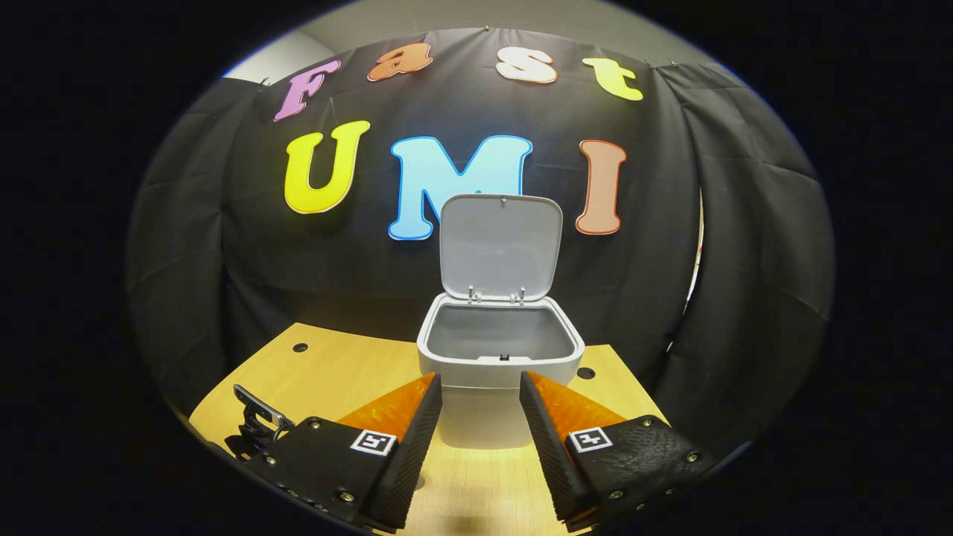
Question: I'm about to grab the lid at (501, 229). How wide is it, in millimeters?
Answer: About 186 mm

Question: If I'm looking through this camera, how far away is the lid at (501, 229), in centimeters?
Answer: About 35.1 cm

